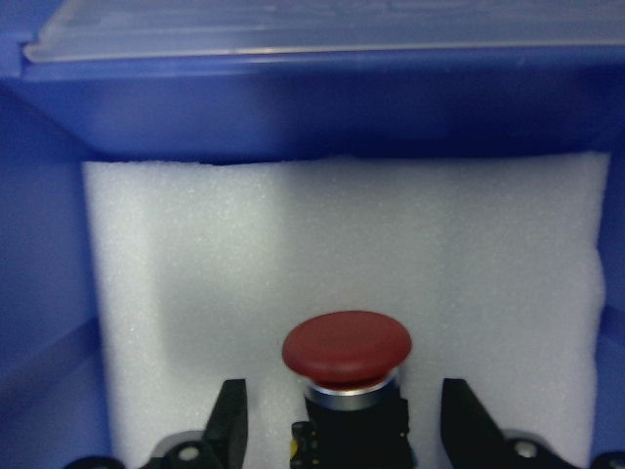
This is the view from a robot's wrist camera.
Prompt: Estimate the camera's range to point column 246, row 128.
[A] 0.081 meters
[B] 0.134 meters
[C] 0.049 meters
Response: [B] 0.134 meters

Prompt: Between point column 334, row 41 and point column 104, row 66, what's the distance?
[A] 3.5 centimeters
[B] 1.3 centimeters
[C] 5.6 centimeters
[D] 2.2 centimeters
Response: [C] 5.6 centimeters

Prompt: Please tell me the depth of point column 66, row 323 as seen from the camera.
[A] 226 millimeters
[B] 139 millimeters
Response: [B] 139 millimeters

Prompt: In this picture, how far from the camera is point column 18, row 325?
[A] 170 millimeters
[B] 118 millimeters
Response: [B] 118 millimeters

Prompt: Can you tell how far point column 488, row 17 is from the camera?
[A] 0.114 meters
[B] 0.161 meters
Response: [A] 0.114 meters

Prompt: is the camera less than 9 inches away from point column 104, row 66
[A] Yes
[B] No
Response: [A] Yes

